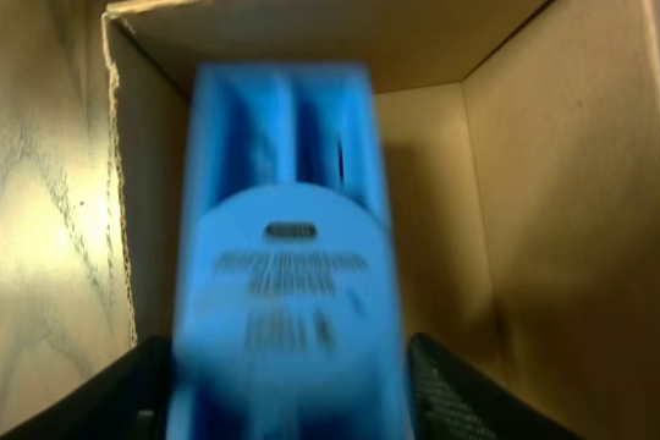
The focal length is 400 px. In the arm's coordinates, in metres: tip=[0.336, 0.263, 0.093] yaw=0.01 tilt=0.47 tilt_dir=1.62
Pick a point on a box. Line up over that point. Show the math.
Box: at (531, 87)
Spot straight below the gripper: (288, 363)
Error right in the image ≈ 0.085 m
Error up in the image ≈ 0.084 m
Image right, in the arm's axes = (cos(yaw), sin(yaw)) = (cos(0.01), sin(0.01)) = (1.000, 0.010)
Image up, in the arm's axes = (-sin(yaw), cos(yaw)) = (-0.010, 1.000)
Move = error right · image right + error up · image up = 0.085 · (1.000, 0.010) + 0.084 · (-0.010, 1.000) = (0.084, 0.085) m
Target = tip + move = (0.336, 0.263) + (0.084, 0.085) = (0.420, 0.348) m
Length of the move = √(0.084² + 0.085²) = 0.120 m
Lined up before the move (within 0.02 m)? 0.120 ≥ 0.02, so no
